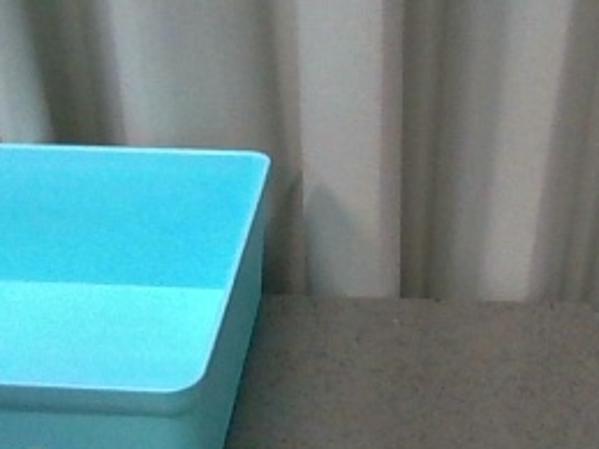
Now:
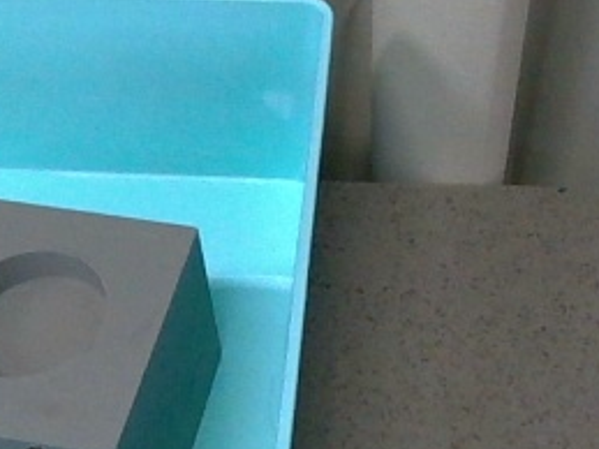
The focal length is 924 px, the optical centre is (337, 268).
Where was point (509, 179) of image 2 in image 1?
[401, 293]
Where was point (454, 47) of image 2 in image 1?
[350, 190]
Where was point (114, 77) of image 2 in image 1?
[121, 211]
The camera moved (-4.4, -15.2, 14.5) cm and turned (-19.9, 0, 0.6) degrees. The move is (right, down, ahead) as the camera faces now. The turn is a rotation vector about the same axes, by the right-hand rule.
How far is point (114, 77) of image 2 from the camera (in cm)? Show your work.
Match in image 1: (121, 211)
Lens distortion: small
With the camera's turn undone = (121, 211) rotated by (19.9, 0, -0.6) degrees = (100, -130)
Shift in y = -130 − 77 = -207 px
Pixels from centre = -130 − 268 = -398 px
Depth = (focal length × move down − pixels from centre × move ahead) ÷ shift = (924 × (-15.2) − (-398) × 14.5) ÷ (-207) = (-14044.8 − (-5771)) ÷ (-207) = -8273.8 ÷ (-207) = 40.0 cm
